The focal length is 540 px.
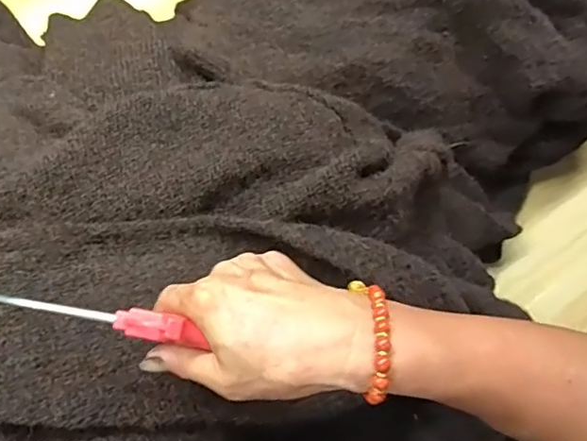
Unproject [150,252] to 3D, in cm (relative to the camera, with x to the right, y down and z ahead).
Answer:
(-11.3, 2.5, 41.3)

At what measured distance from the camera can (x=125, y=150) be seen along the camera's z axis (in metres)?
0.424

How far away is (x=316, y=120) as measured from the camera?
46.3cm

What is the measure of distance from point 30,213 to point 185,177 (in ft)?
0.407

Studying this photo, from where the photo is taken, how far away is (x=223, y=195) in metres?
0.437

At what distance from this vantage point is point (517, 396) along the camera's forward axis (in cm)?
31.1

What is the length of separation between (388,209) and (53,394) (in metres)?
0.286

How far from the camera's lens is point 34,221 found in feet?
1.272

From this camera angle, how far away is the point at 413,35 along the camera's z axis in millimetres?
597

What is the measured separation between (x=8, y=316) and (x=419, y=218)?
364 mm

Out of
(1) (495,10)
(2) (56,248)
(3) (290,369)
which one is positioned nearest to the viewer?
(3) (290,369)

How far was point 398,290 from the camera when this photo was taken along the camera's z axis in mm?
446

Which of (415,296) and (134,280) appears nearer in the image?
(134,280)

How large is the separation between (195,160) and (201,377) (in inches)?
7.12

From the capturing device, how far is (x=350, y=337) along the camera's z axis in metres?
0.299

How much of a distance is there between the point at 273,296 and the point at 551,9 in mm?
507

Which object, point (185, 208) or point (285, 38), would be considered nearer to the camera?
point (185, 208)

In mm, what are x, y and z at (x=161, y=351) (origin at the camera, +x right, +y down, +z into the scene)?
(-82, 80, 332)

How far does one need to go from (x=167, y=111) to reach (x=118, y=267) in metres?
0.134

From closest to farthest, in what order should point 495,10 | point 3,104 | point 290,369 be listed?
point 290,369, point 3,104, point 495,10

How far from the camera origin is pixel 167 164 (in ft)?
1.400

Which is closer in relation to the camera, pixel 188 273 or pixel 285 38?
pixel 188 273

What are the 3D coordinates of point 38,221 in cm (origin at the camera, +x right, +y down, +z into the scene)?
(-19.6, 0.2, 38.9)
